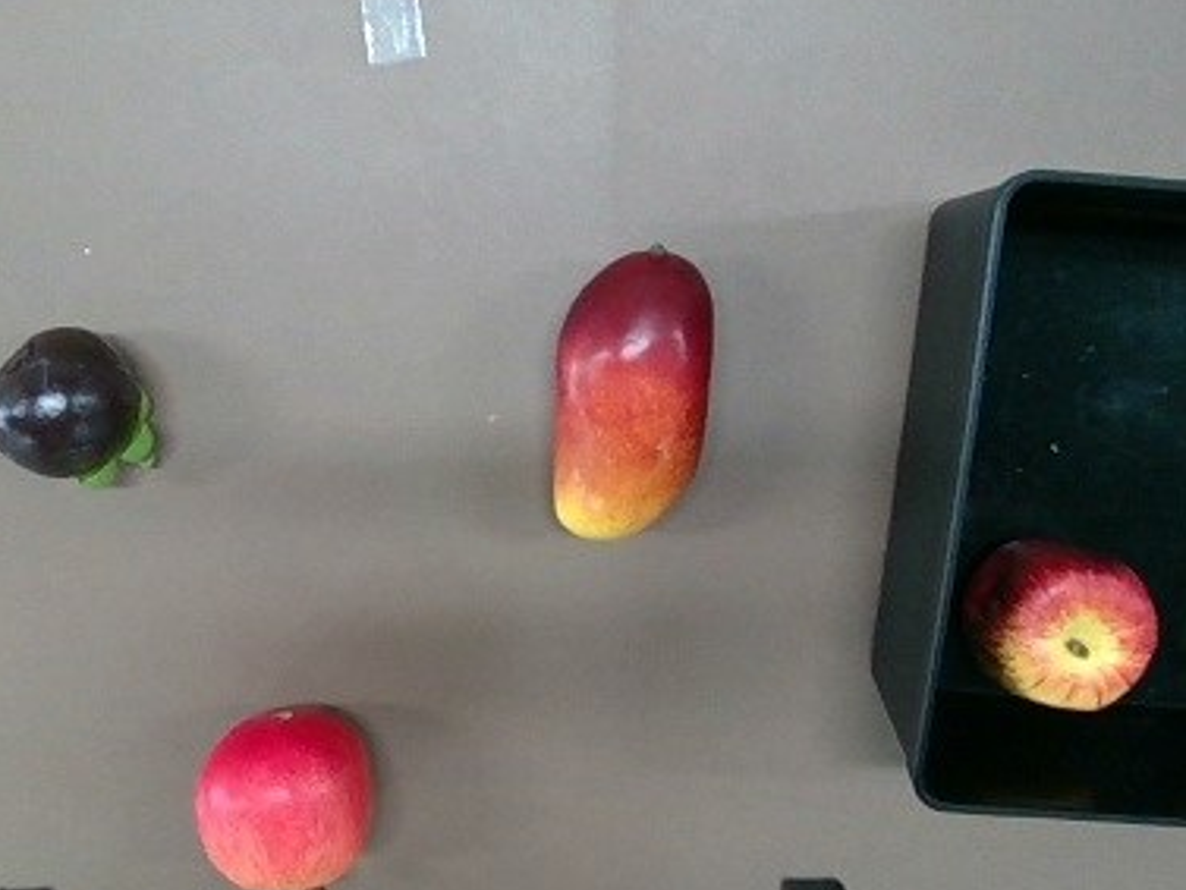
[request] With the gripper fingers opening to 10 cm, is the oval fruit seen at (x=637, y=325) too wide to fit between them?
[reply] Nope.
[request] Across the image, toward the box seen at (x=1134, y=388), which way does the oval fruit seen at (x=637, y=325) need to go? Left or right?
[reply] Right.
